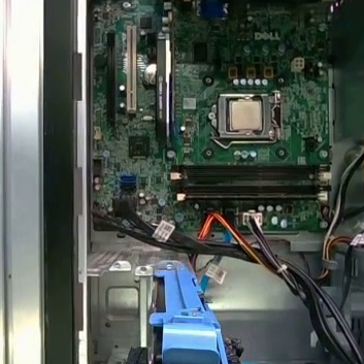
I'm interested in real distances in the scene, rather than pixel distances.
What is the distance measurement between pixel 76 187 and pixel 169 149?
171 millimetres

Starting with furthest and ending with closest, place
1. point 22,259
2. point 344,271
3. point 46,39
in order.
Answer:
point 22,259 > point 344,271 > point 46,39

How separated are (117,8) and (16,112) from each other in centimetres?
15.2

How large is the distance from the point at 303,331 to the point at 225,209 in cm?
16.0

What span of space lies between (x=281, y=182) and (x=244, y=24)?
6.53 inches

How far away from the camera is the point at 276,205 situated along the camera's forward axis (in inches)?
16.56

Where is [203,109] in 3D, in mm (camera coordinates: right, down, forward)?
(22, -74, 425)

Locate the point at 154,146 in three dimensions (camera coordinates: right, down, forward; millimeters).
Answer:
(-28, -35, 420)

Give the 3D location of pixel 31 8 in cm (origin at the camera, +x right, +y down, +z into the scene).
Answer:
(-16.2, -18.6, 43.8)

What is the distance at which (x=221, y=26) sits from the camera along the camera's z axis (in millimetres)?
433

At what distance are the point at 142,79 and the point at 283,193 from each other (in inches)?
7.24

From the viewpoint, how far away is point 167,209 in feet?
1.362

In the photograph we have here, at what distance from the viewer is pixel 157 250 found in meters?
0.393

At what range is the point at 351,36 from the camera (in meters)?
0.407

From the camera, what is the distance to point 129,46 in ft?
1.380

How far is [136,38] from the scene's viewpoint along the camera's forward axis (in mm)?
424

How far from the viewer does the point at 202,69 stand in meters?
0.429

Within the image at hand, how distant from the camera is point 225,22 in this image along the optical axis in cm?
43.3

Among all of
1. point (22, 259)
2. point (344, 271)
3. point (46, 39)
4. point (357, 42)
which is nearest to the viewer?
point (46, 39)

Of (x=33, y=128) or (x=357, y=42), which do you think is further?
(x=33, y=128)

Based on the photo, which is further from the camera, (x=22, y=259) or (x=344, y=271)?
(x=22, y=259)

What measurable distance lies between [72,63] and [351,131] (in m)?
0.269
